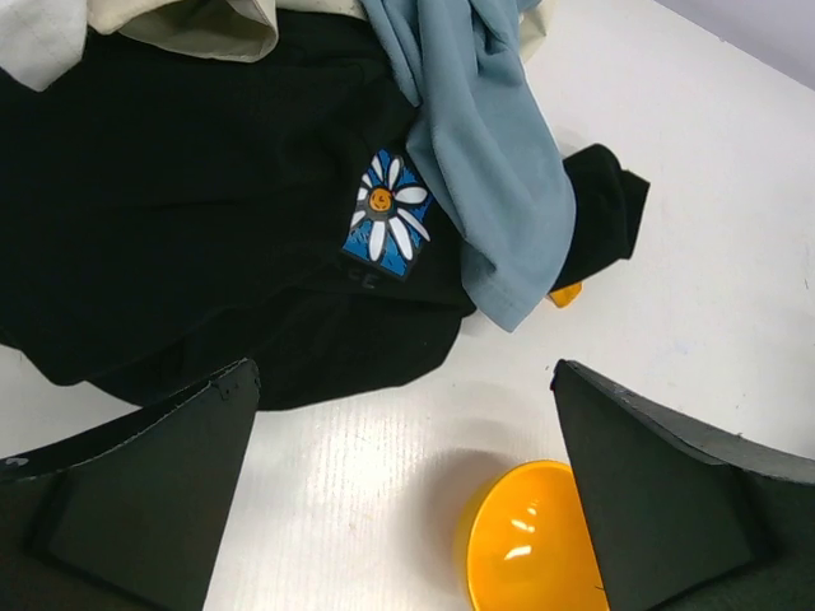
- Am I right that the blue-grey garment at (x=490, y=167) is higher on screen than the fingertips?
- Yes.
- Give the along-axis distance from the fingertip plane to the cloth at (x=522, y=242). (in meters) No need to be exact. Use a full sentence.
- The remaining forward travel before the fingers are even with the cloth at (x=522, y=242) is 0.16 meters.
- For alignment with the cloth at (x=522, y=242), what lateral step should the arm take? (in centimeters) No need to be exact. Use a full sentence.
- I need to move sideways to line up with the cloth at (x=522, y=242), and the move is 7 centimeters to the right.
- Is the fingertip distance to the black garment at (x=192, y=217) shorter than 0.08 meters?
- no
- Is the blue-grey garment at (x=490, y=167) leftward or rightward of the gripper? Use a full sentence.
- With respect to the fingers, the blue-grey garment at (x=490, y=167) is located on the right.
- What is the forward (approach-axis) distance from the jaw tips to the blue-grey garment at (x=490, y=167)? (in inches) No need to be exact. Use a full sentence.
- Along the tool axis, the blue-grey garment at (x=490, y=167) sits beyond the tool tip by 7 inches.
